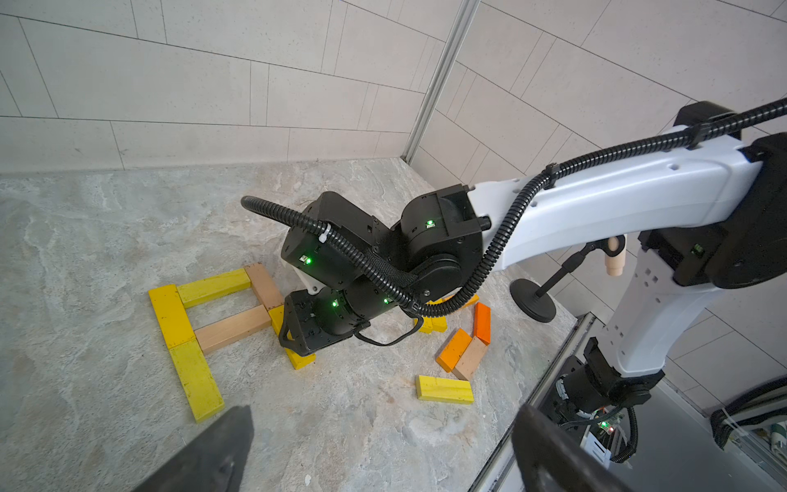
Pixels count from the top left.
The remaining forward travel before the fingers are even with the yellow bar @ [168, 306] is 21.8 cm.
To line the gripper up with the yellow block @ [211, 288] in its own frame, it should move 23.6 cm to the left and 11.9 cm down.
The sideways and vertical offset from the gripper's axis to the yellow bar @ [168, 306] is 26.7 cm to the left and 11.7 cm down.
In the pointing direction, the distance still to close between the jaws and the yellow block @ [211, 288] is 26.0 cm.
